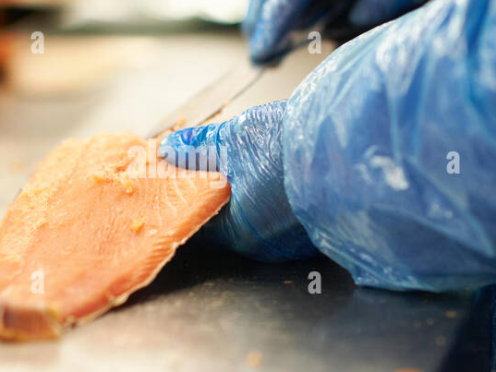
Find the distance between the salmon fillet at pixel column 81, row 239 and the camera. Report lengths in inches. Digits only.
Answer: 40.2
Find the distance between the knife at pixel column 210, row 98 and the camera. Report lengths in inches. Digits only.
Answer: 49.4
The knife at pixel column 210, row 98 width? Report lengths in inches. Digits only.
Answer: 0.9
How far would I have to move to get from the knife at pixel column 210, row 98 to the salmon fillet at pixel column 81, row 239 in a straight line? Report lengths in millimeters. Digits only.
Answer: 272
